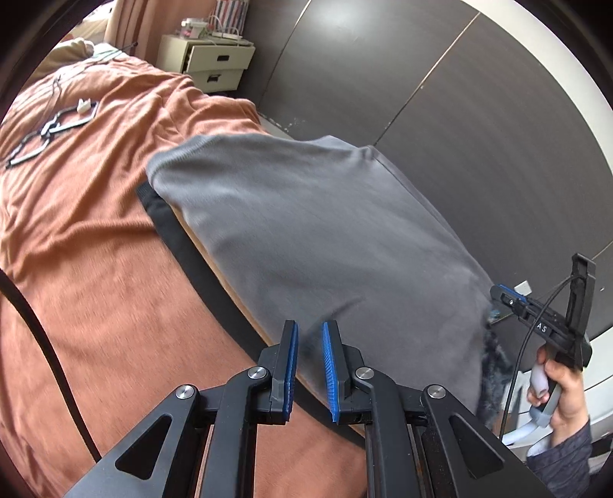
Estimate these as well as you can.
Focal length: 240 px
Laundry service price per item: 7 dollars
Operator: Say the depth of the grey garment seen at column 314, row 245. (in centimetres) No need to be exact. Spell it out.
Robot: seventeen centimetres
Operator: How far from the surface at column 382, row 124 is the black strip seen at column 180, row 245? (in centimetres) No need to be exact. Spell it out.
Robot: one hundred centimetres
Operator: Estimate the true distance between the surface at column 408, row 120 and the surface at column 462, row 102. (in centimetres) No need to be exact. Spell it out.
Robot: twenty-five centimetres
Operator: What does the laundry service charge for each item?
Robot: 7 dollars
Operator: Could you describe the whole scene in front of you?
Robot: I'm looking down at a bed with a rumpled orange-brown cover, and a large piece of grey fabric is spread out on it over a flat board with a dark edge. A person on the right is holding another black gripper near the fabric. Large dark panels and a small cream-coloured cabinet with drawers are in the background.
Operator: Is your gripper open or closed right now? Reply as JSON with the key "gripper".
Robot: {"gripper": "open"}
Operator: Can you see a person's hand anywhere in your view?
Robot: Yes, on the right.
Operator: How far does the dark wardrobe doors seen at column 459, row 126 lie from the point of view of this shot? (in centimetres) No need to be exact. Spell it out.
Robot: sixty-six centimetres
